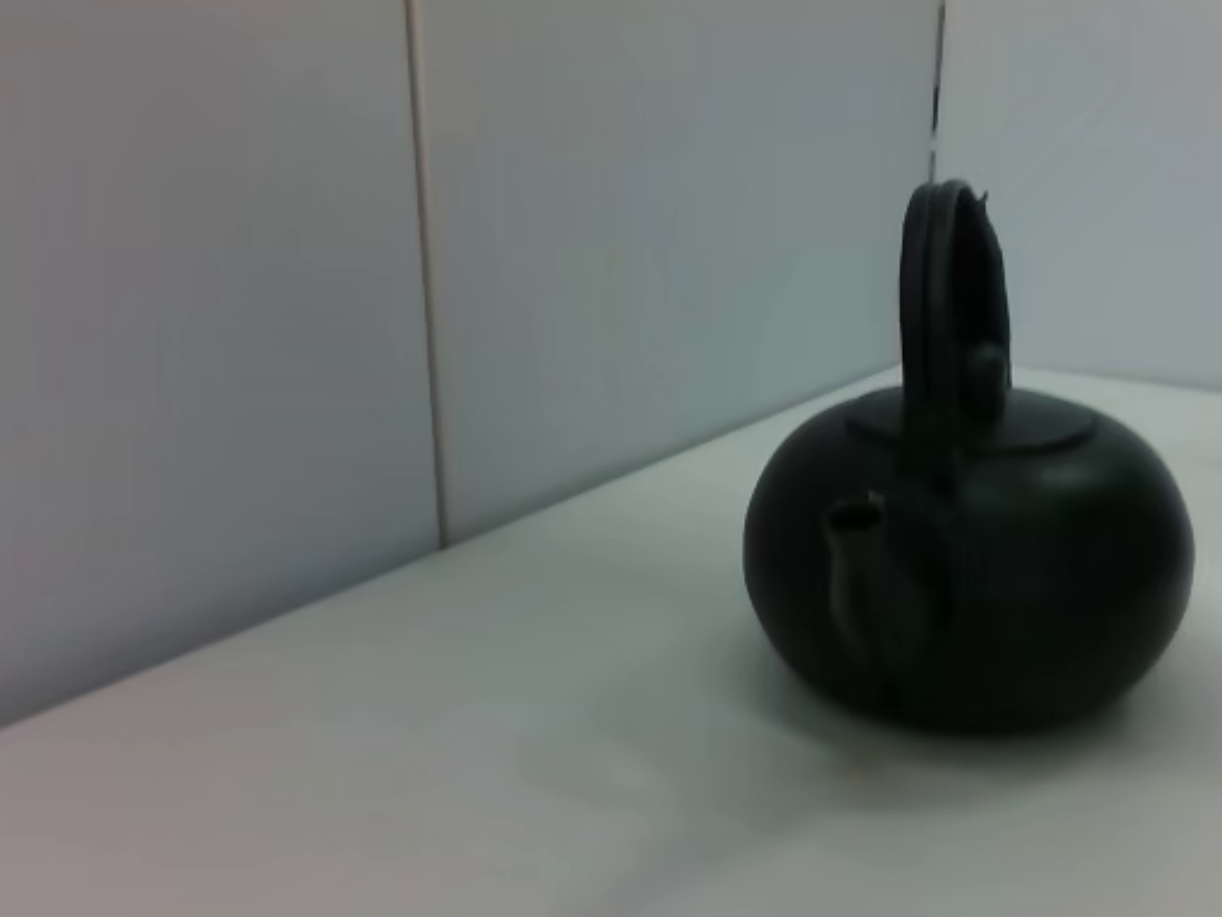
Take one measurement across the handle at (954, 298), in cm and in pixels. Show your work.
Actual span ~ 7.4 cm
Opposite edges: (951, 180), (958, 445)
Span in the image = sqrt((958 - 951)**2 + (445 - 180)**2) = 265 px
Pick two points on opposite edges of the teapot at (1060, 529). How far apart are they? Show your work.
Actual span ~ 11.7 cm
Opposite edges: (832, 406), (1187, 598)
Span in the image = sqrt((1187 - 832)**2 + (598 - 406)**2) = 404 px
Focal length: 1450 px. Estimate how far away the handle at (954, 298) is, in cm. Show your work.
Distance from the camera = focal length * actual span / span in the image = 1450 * 7.4 / 265 = 40.5 cm
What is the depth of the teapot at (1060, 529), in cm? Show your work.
Distance from the camera = focal length * actual span / span in the image = 1450 * 11.7 / 404 = 42.0 cm
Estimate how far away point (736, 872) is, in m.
0.362
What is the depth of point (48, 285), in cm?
43.2
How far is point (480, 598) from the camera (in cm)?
53.3
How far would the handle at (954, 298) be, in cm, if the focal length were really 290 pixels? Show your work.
Distance from the camera = focal length * actual span / span in the image = 290 * 7.4 / 265 = 8.1 cm
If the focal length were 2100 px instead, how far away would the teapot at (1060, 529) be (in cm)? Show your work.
Distance from the camera = focal length * actual span / span in the image = 2100 * 11.7 / 404 = 60.8 cm
